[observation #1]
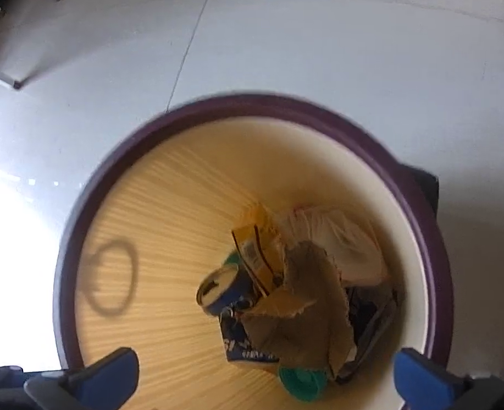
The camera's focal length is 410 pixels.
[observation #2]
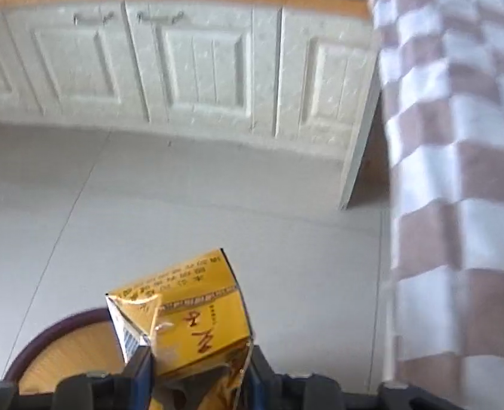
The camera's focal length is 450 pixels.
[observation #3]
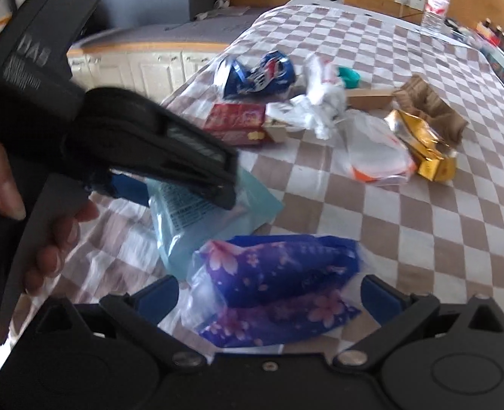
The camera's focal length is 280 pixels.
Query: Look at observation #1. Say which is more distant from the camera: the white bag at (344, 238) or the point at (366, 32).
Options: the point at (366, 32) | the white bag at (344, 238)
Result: the point at (366, 32)
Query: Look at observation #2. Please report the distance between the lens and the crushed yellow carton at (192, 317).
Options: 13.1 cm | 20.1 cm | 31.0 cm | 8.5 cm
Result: 13.1 cm
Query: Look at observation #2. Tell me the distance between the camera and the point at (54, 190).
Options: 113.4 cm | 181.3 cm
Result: 113.4 cm
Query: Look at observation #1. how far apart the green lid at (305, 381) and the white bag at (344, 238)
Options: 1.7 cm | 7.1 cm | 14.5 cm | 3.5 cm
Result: 14.5 cm
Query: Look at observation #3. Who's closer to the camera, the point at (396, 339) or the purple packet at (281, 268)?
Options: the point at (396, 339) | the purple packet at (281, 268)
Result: the point at (396, 339)
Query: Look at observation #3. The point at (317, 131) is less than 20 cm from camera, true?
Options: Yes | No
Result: No
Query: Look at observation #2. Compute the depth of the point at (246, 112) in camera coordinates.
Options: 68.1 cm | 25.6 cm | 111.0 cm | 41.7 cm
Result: 111.0 cm
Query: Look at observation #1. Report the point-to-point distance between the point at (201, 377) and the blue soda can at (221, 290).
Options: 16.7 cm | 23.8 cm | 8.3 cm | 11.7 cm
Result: 8.3 cm
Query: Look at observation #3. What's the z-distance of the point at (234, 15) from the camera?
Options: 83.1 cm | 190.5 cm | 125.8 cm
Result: 125.8 cm
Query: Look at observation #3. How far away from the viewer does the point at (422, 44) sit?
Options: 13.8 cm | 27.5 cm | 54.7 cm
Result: 54.7 cm
